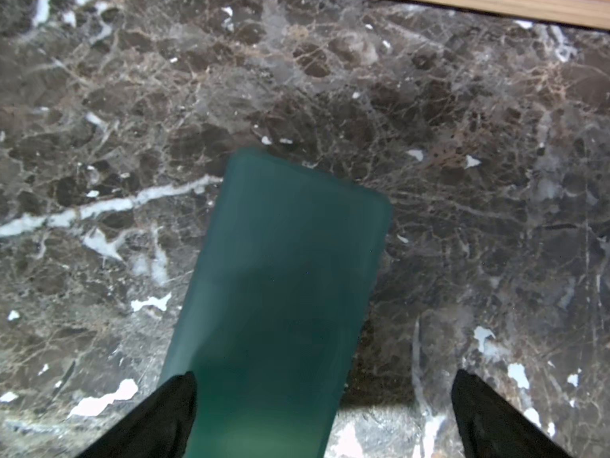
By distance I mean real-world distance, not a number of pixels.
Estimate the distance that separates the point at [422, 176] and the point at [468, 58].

6.1 cm

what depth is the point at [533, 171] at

12.6 cm

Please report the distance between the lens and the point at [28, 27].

13.7 cm

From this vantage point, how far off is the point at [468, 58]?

13.0 cm

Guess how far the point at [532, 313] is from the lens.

12.3 cm

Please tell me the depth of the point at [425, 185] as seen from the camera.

12.8 cm

